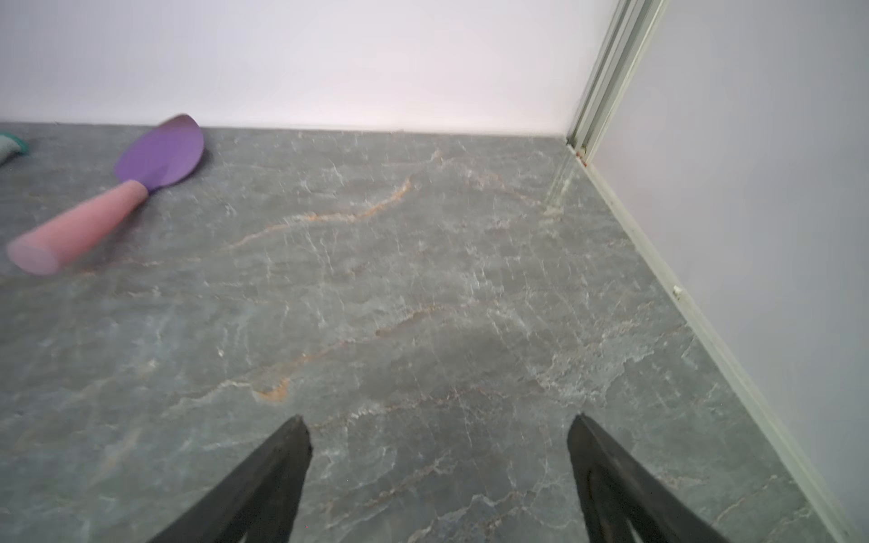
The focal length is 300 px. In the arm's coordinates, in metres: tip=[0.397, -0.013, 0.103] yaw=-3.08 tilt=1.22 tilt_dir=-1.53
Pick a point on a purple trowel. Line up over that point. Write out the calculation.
Purple trowel: pixel (161, 157)
Where the gripper would land: (428, 490)
Error right in the picture ≈ -0.268 m
Error up in the picture ≈ 0.242 m
Picture right, in the arm's axes = (cos(yaw), sin(yaw)) = (cos(-3.08), sin(-3.08)) = (-0.998, -0.062)
Picture up, in the arm's axes = (-sin(yaw), cos(yaw)) = (0.062, -0.998)
Move = error right * picture right + error up * picture up = -0.268 * (-0.998, -0.062) + 0.242 * (0.062, -0.998) = (0.282, -0.225) m
Target = tip + move = (0.397, -0.013) + (0.282, -0.225) = (0.679, -0.238) m
Length of the move = sqrt(0.282^2 + (-0.225)^2) = 0.361 m
Lined up before moving (within 0.02 m)? 0.361 >= 0.02, so no
